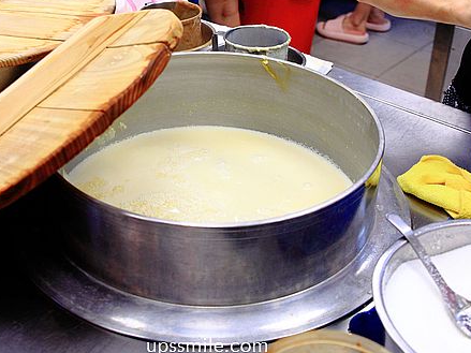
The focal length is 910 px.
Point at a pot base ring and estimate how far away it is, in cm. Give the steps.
Position in the image: (211, 317)
Endpoints: (54, 300), (369, 288)
Size in the image = sqrt((369 - 54)**2 + (300 - 288)**2) = 315 px
Actual size ~ 40.1 cm
Depth = focal length * actual size / size in the image = 910 * 40.1 / 315 = 115.8 cm
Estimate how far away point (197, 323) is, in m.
1.131
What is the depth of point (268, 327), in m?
1.125
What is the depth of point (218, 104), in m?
1.545
